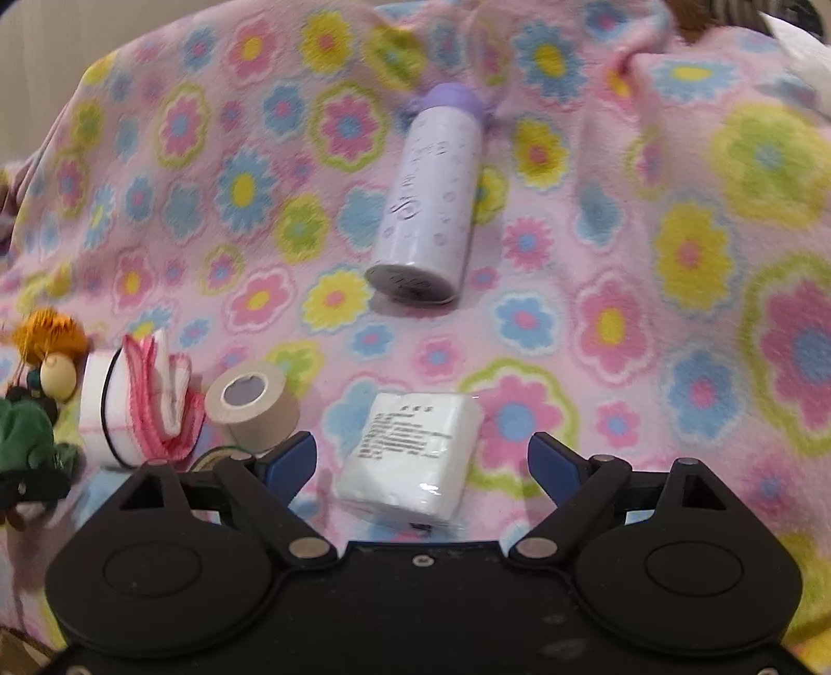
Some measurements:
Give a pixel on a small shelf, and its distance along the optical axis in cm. I can't answer that: there isn't a small shelf in the photo.
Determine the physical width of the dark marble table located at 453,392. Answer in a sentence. I don't see the dark marble table anywhere in the frame.
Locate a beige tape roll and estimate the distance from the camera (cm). 252,400, 18.3 cm
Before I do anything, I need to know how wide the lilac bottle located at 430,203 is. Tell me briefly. Approximately 5.8 cm.
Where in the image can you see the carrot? I can't tell, because I don't see any carrot.
